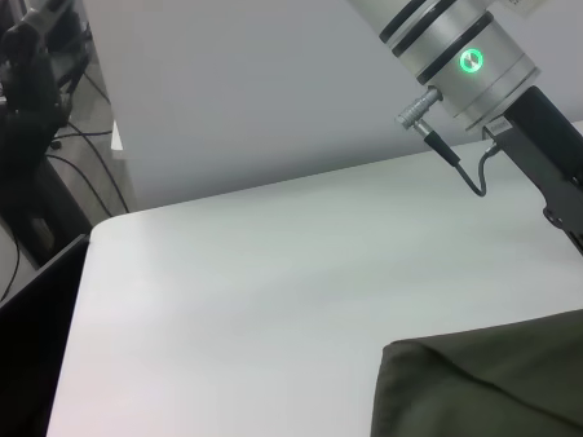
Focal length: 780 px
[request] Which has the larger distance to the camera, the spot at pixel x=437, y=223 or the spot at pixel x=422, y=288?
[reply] spot at pixel x=437, y=223
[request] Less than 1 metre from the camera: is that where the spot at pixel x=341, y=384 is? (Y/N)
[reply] Y
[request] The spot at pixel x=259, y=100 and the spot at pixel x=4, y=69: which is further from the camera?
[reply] spot at pixel x=4, y=69
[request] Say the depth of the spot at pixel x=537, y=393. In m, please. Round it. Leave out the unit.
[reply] 0.46
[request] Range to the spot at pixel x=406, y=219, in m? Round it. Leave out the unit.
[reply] 0.72
